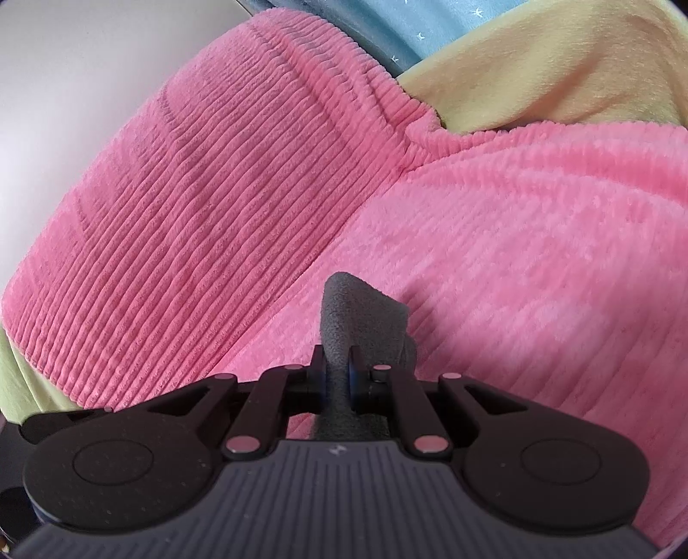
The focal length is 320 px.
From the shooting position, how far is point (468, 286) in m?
0.243

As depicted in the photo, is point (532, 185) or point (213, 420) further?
point (532, 185)

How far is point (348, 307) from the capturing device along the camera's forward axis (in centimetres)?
15.8

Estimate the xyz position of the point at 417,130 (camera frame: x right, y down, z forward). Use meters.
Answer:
(0.130, -0.238, 0.458)

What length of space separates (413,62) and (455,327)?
500mm

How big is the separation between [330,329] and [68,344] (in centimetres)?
55.0

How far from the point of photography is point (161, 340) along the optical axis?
47.0 cm

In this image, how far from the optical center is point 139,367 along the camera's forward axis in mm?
462

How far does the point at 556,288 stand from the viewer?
17.3 cm

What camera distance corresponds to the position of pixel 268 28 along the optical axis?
0.455 metres

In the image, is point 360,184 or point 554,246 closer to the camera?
point 554,246

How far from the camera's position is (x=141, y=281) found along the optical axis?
44.8 centimetres

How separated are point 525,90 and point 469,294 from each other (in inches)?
10.68

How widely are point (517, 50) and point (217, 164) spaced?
463 millimetres

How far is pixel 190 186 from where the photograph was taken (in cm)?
45.9

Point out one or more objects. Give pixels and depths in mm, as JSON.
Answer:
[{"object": "gray cloth", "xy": [361, 310], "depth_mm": 164}]

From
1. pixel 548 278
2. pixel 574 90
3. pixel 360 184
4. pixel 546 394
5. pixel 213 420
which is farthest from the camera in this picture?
pixel 360 184

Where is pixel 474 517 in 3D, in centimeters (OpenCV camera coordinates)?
(2.1, 3.6, 3.6)
